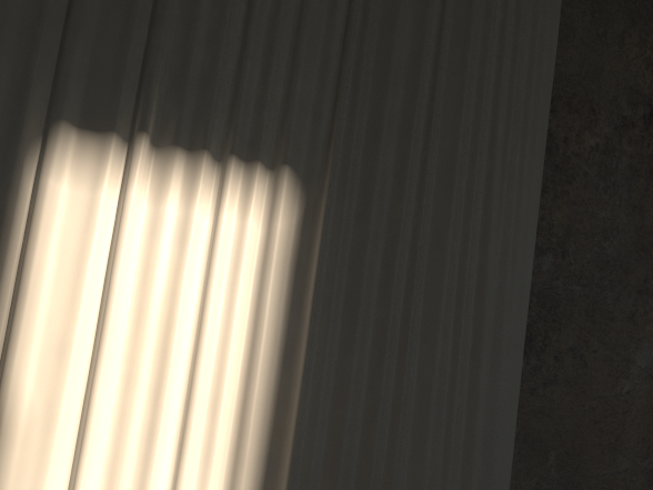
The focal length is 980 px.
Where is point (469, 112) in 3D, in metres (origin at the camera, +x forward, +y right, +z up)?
(7.67, 1.09, 0.98)

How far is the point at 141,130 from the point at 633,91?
3.88 meters

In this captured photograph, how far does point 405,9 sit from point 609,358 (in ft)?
10.1

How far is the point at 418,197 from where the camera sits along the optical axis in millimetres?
7414

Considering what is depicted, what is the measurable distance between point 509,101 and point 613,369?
2.20 m

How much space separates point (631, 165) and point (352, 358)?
2.83 metres

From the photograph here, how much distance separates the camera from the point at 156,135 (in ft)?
24.1

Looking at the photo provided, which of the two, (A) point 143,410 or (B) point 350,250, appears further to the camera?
(B) point 350,250

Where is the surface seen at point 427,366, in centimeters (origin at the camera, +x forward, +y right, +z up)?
(700, 72, -86)

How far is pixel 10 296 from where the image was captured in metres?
6.90

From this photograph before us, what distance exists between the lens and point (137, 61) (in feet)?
24.6

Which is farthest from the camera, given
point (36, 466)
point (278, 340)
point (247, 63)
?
point (247, 63)

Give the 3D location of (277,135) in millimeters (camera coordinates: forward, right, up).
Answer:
(7474, -354, 782)

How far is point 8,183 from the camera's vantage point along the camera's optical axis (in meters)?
7.04

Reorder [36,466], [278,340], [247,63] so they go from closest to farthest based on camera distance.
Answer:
[36,466], [278,340], [247,63]

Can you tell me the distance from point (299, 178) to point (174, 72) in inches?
45.9

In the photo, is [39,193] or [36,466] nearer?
[36,466]

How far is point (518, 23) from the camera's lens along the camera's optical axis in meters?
7.93

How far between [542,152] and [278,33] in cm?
216

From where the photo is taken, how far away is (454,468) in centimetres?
679

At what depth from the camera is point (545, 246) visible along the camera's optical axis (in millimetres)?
7583

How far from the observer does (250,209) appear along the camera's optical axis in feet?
23.7
